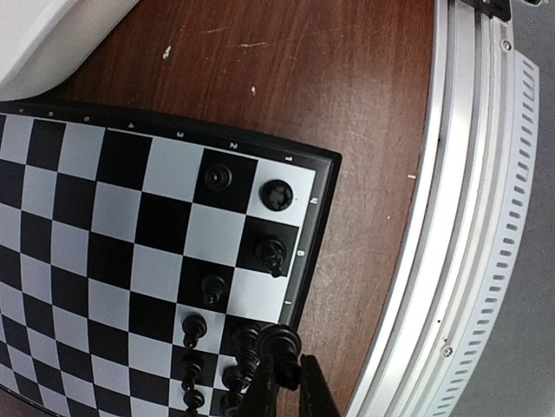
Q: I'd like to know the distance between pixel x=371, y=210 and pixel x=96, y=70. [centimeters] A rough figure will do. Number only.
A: 21
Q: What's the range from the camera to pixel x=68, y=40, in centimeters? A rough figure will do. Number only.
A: 11
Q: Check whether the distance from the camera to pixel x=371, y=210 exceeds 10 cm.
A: yep
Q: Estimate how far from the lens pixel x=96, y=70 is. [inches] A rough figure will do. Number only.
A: 6
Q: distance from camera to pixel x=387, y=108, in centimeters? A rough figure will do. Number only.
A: 18
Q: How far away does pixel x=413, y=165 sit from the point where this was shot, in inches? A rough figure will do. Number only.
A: 7
